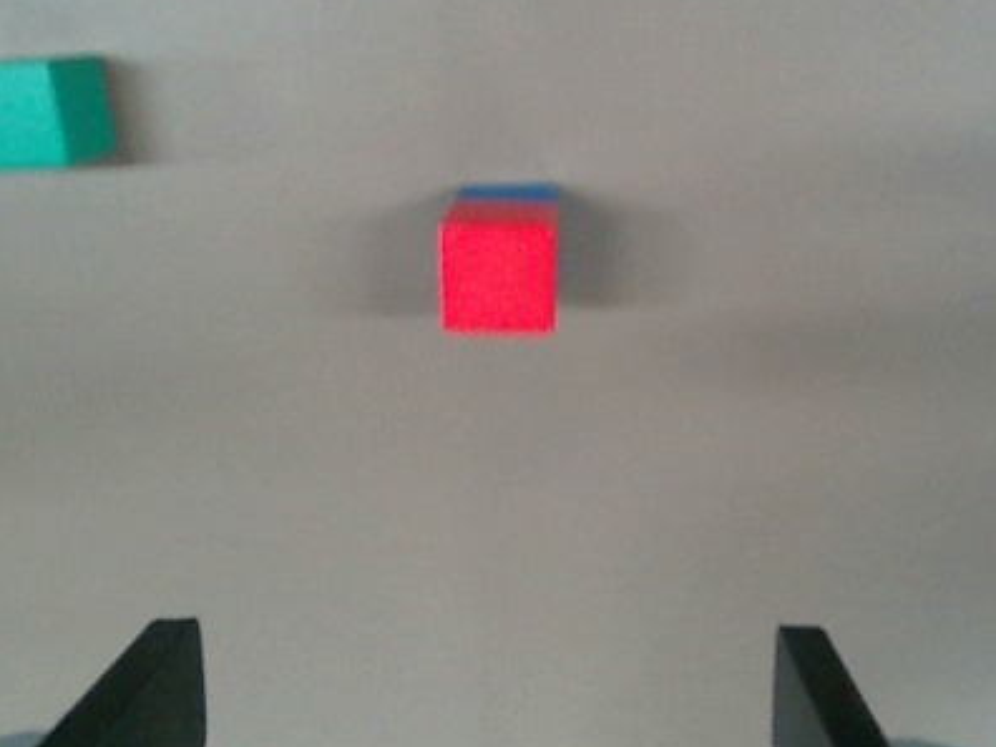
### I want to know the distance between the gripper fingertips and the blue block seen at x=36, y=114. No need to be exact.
Distance is 39 cm.

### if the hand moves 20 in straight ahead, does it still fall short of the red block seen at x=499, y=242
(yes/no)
no

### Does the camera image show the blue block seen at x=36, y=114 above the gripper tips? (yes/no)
Yes.

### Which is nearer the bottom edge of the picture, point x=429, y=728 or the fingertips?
Point x=429, y=728 is nearer the bottom of the picture than the fingertips.

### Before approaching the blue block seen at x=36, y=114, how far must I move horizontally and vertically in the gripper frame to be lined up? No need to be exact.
Go 23 cm left and 11 cm up.

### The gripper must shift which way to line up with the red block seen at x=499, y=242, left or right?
Left for the red block seen at x=499, y=242.

